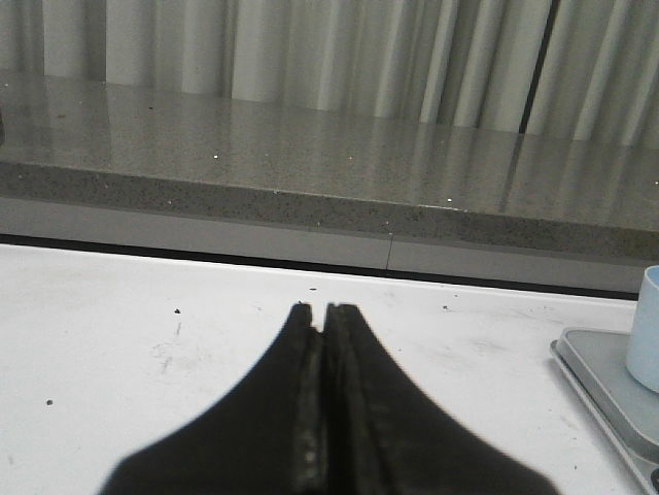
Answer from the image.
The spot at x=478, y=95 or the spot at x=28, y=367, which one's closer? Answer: spot at x=28, y=367
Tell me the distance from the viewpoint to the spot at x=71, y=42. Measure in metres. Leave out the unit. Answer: 1.091
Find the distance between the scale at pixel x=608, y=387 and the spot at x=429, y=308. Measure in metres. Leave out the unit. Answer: 0.194
